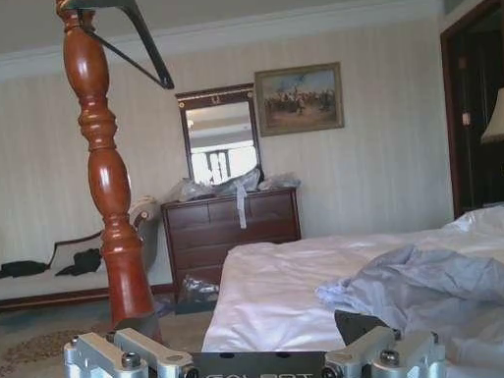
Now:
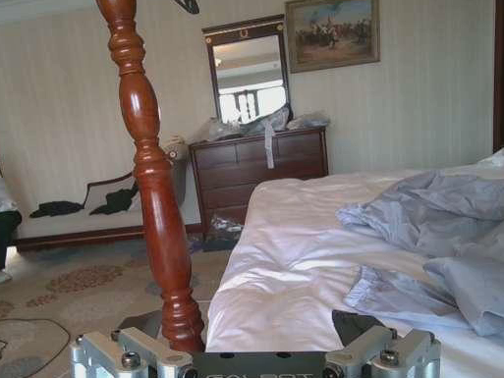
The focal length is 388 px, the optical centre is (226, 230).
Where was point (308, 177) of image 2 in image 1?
[282, 240]
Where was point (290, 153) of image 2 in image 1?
[262, 213]
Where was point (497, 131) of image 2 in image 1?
[456, 194]
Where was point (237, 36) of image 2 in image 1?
[209, 102]
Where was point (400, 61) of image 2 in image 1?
[363, 127]
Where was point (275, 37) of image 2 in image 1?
[245, 103]
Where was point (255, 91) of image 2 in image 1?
[227, 151]
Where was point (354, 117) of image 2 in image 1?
[322, 178]
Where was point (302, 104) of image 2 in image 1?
[272, 166]
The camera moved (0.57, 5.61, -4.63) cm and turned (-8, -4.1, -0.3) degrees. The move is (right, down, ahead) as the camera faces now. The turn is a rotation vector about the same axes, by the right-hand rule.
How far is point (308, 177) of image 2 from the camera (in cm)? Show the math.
In image 1: (282, 240)
Lens distortion: small
Corrected for the turn = (282, 240) rotated by (8, 4.1, 0.3) degrees = (311, 186)
Parallax in y = 186 - 177 = 9 px, too small to triangulate
Depth ≈ 333.5 cm
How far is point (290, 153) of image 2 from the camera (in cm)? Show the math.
In image 1: (262, 213)
Lens distortion: small
Corrected for the turn = (262, 213) rotated by (8, 4.1, 0.3) degrees = (291, 158)
Parallax in y = 158 - 153 = 5 px, too small to triangulate
Depth ≈ 330.2 cm
